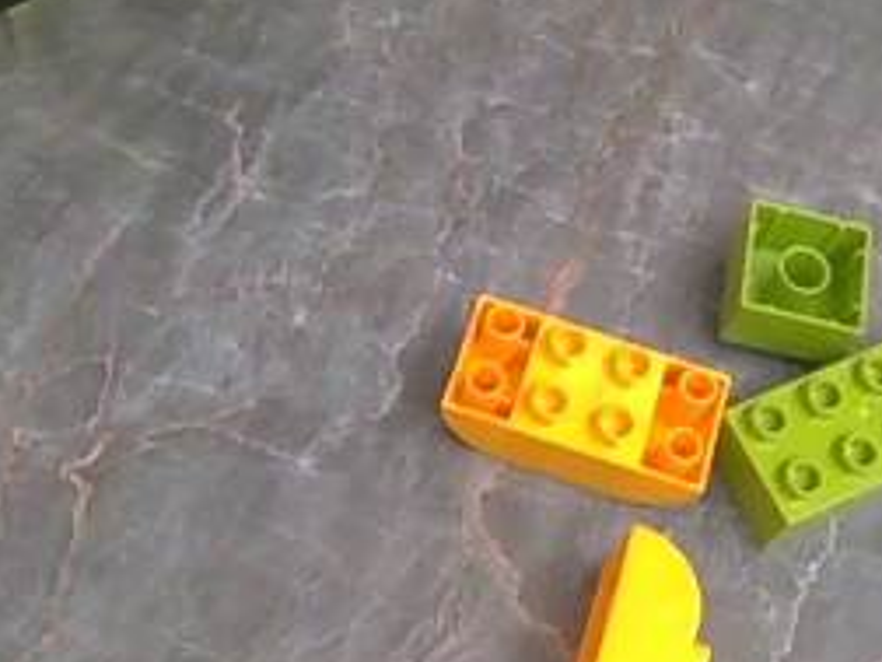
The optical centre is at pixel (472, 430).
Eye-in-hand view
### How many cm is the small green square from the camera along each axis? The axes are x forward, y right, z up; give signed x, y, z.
(35.0, 8.2, 4.0)

